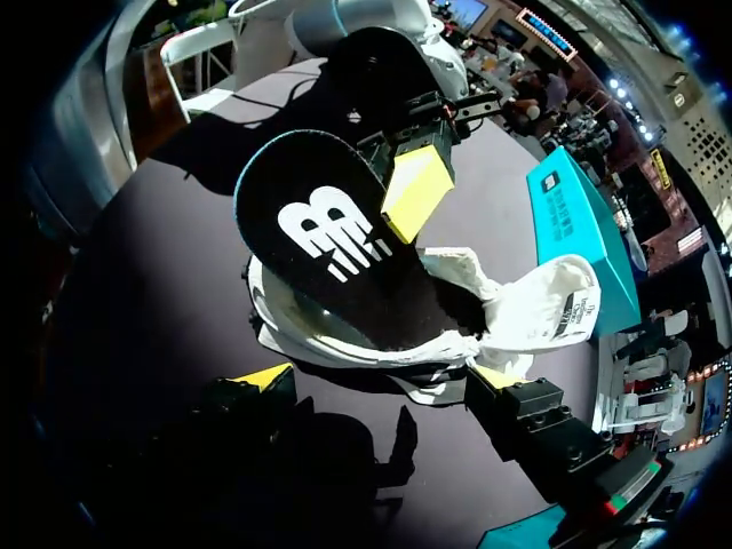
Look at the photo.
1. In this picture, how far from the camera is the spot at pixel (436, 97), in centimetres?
11.2
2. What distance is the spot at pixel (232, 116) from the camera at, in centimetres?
25.2
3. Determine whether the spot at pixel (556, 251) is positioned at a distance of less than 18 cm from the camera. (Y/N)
N.
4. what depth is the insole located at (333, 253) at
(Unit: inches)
3.1
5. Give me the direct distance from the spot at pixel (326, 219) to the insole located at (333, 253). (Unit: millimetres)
12
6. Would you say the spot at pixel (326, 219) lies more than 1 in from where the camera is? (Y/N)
Y.
